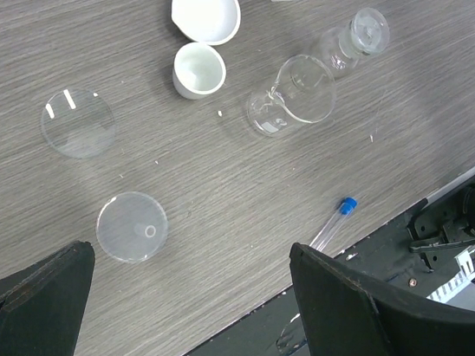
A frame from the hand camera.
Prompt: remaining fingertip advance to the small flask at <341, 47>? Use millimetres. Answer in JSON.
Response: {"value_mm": 214}

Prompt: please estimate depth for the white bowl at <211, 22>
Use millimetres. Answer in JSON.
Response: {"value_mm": 318}

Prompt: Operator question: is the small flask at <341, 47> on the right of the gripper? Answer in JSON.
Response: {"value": true}

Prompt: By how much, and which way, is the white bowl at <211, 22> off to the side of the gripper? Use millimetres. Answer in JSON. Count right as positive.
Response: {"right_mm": 17}

